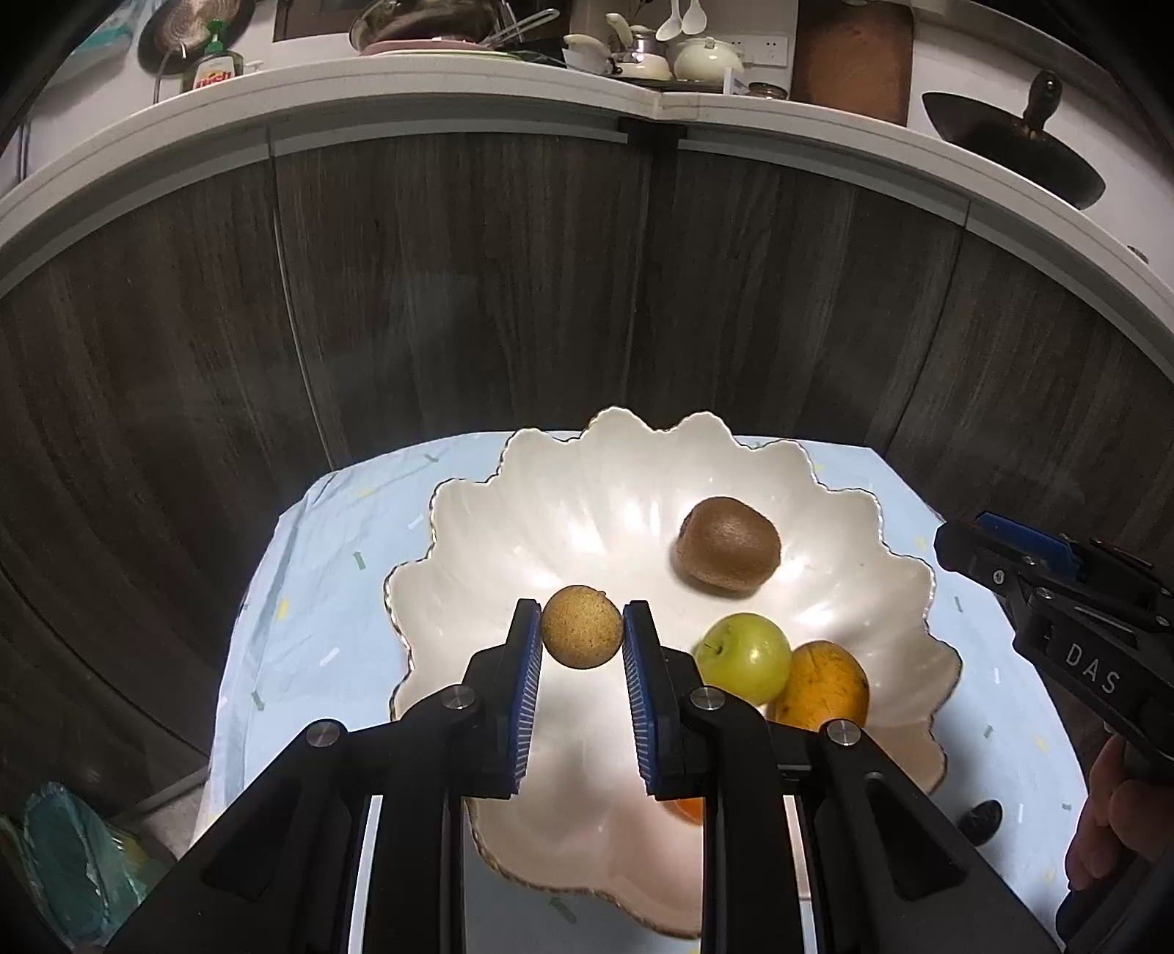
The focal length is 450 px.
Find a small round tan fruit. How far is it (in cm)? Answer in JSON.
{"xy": [582, 626], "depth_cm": 10.6}
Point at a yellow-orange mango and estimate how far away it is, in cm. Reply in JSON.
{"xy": [822, 687], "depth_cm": 17.9}
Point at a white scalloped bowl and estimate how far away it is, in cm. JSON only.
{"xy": [588, 500], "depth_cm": 28.1}
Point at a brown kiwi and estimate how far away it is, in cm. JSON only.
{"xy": [728, 544], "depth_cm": 23.6}
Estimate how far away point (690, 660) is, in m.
0.09
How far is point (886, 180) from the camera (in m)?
0.27
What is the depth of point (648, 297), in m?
0.57
